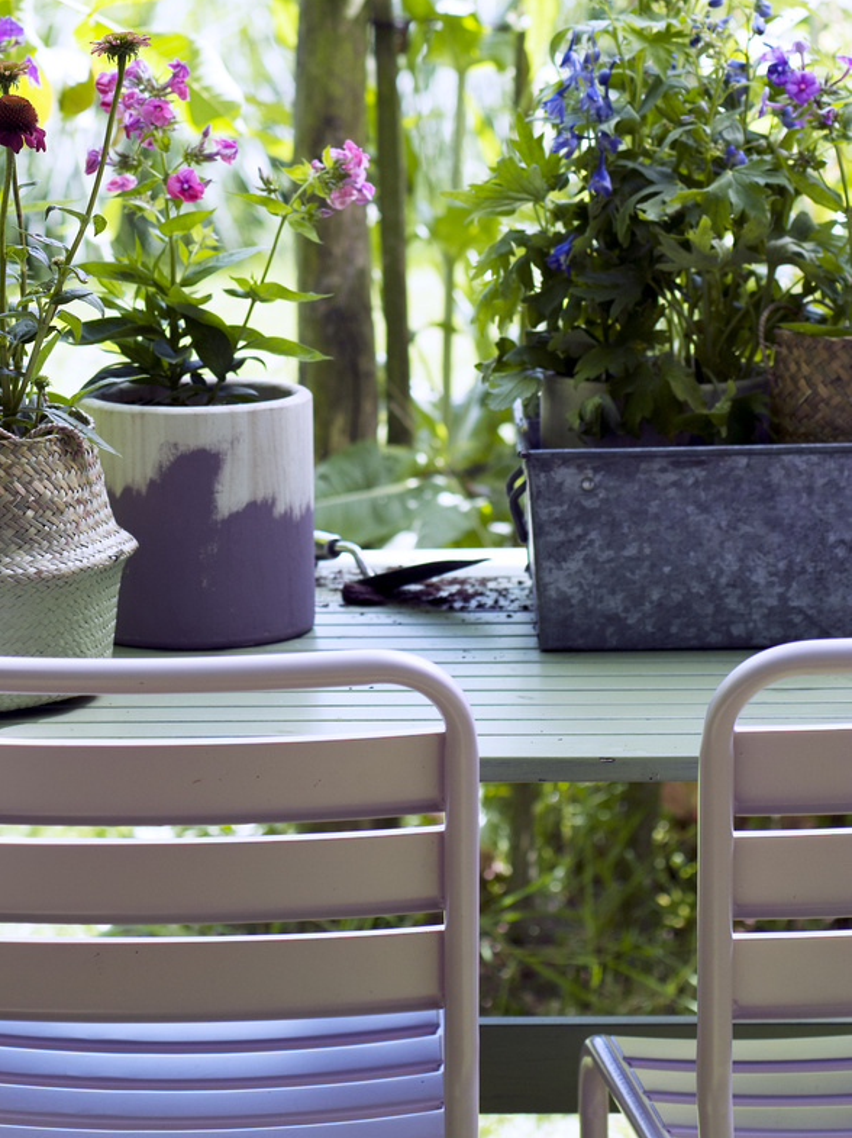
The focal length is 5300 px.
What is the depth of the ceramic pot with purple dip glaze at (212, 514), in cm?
406.1
